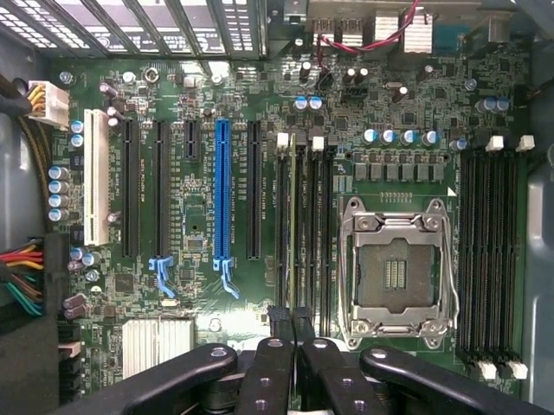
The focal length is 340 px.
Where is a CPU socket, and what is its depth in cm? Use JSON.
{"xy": [396, 289], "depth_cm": 22.9}
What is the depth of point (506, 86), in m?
0.231
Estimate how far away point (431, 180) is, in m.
0.227
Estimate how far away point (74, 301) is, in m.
0.221
